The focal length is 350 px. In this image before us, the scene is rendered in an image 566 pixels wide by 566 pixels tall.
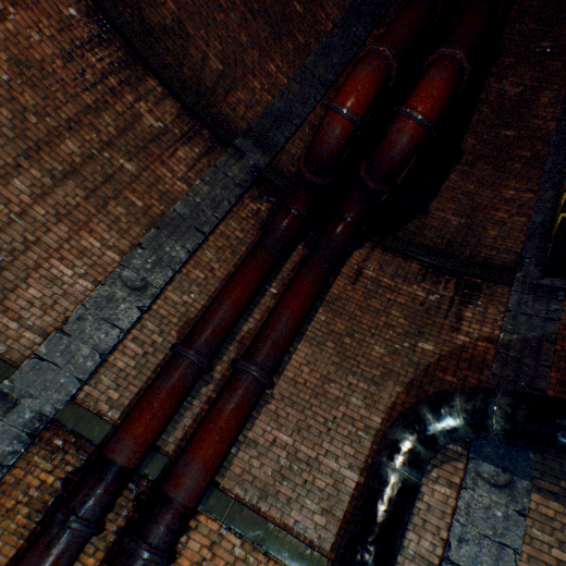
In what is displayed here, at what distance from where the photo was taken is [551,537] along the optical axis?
11.6ft

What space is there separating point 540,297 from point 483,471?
2809 millimetres

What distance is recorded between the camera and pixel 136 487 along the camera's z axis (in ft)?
14.2

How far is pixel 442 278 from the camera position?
19.7ft

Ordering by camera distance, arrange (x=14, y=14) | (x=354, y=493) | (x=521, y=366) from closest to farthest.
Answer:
(x=354, y=493) → (x=521, y=366) → (x=14, y=14)

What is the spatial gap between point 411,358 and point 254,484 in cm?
290

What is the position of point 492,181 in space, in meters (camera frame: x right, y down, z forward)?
(4.14, -1.99, 6.76)

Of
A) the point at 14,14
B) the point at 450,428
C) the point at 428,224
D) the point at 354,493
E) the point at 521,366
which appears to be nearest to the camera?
the point at 450,428

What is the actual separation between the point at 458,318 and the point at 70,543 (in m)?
5.78

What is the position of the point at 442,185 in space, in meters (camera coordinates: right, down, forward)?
(3.24, -1.95, 6.99)

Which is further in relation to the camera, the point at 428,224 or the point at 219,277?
the point at 428,224

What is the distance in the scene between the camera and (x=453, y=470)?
4216 millimetres

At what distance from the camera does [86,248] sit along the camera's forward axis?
515 cm

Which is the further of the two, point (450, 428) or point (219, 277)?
point (219, 277)

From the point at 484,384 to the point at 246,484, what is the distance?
357 cm

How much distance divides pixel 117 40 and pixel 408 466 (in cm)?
747

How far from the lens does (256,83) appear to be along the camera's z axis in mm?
7107

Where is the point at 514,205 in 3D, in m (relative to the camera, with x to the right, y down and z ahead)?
(4.37, -1.45, 6.43)

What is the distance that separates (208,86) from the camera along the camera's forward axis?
667cm

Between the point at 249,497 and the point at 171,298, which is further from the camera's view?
the point at 171,298

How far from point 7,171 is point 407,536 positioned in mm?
6842

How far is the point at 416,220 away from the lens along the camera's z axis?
6710 millimetres

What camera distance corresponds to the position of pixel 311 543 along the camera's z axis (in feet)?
13.3
